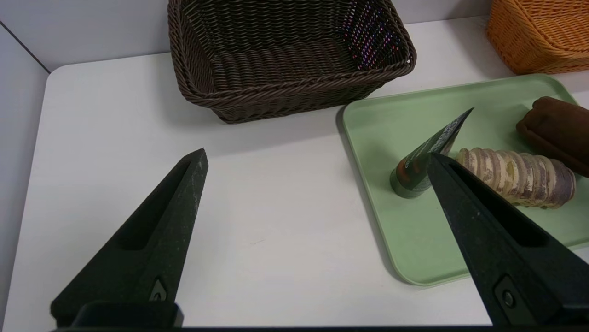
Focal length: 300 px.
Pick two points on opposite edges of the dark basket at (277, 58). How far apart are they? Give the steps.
True size ~ 29.4 cm
Opposite edges: (173, 61), (415, 61)
Size in pixels = 415 - 173 = 242 px
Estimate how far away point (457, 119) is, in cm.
31.1
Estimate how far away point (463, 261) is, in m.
0.357
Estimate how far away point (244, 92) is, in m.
0.334
